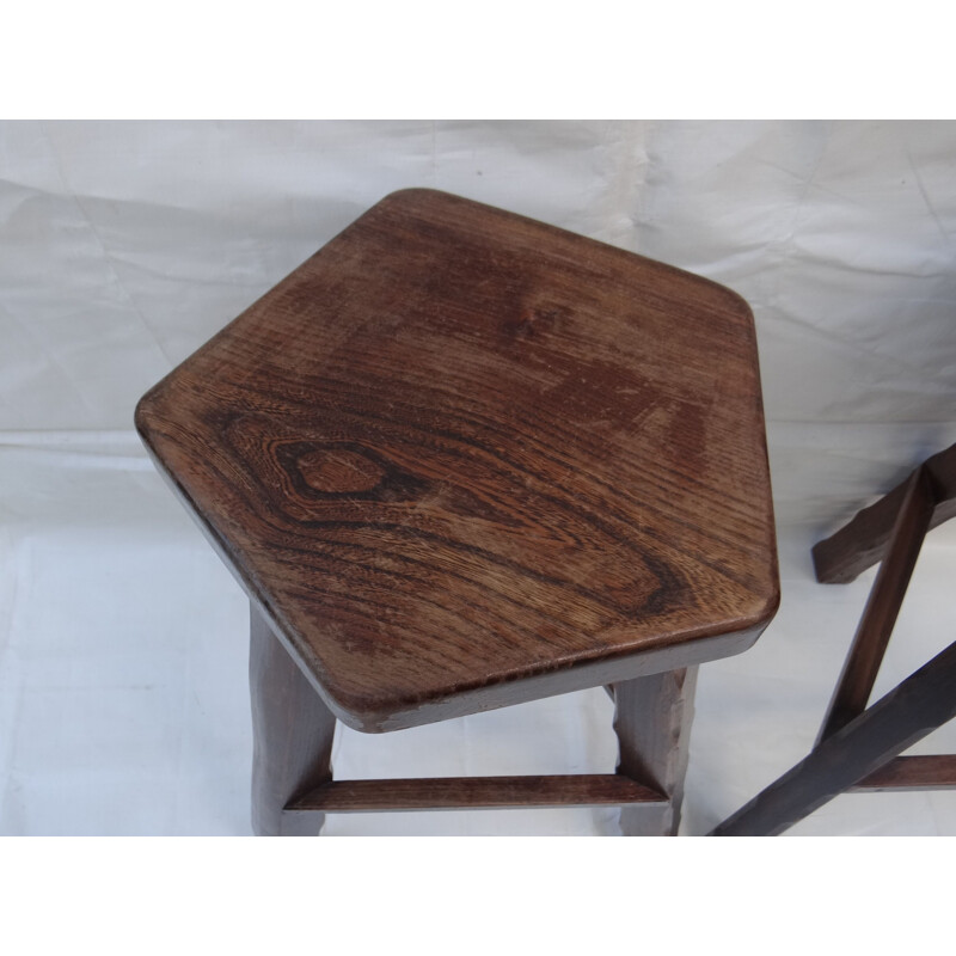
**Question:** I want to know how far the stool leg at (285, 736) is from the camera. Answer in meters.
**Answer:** Approx. 0.922 meters

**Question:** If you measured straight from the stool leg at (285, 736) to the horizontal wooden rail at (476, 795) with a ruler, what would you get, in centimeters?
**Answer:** Approx. 12.5 centimeters

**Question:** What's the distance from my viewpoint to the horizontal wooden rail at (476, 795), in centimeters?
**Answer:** Approx. 96.9 centimeters

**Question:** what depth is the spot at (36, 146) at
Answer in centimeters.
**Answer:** Approx. 98.2 centimeters

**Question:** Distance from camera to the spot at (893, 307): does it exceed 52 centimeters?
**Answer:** Yep

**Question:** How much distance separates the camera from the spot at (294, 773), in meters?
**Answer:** Approx. 0.955 meters

